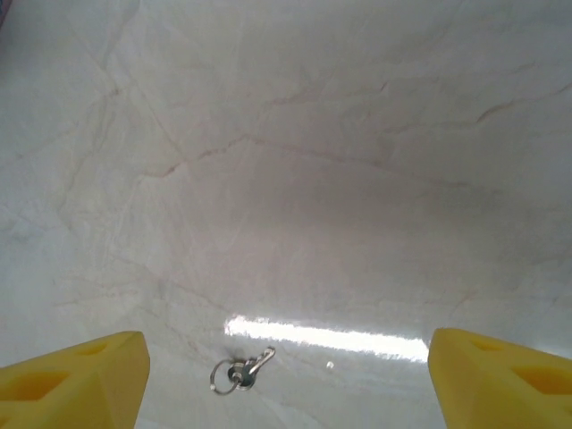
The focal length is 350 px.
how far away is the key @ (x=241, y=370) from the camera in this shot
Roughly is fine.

It's about 17 cm away.

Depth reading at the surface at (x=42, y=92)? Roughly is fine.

The camera is 21 cm from the surface at (x=42, y=92).

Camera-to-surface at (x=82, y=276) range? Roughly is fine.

It's about 21 cm away.

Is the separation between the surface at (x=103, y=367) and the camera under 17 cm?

yes

